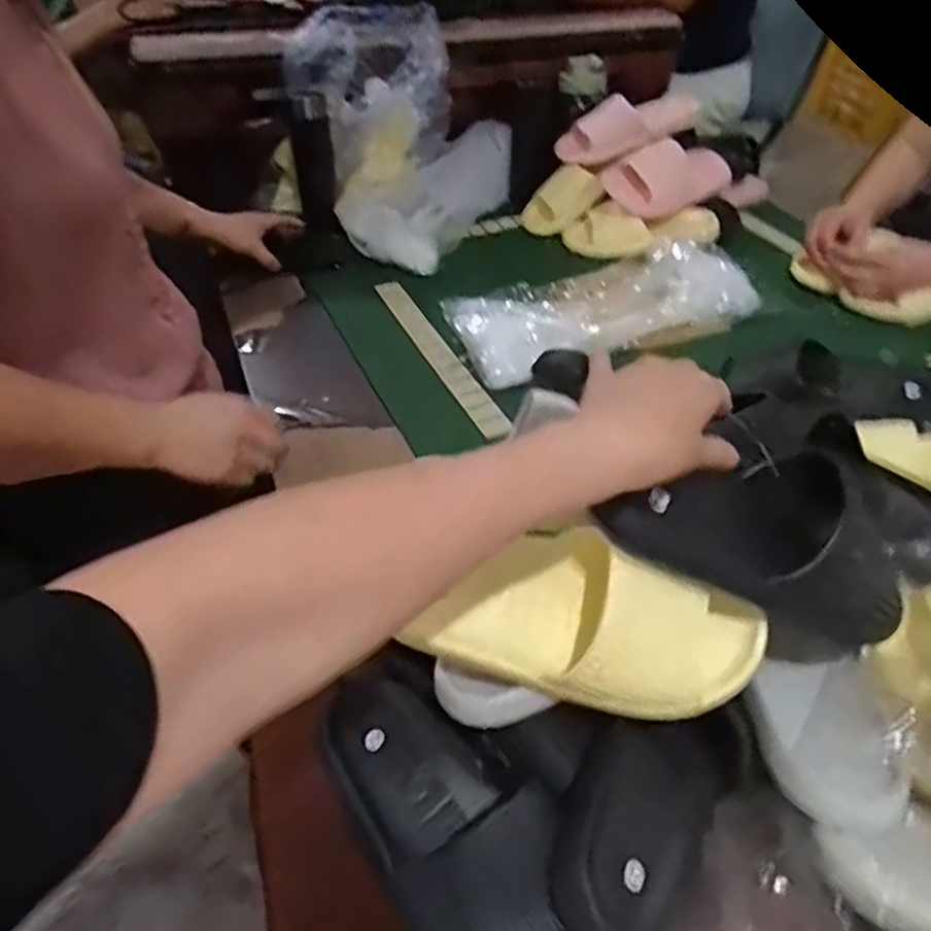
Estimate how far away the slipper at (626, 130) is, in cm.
124.0
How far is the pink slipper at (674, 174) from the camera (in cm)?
122.8
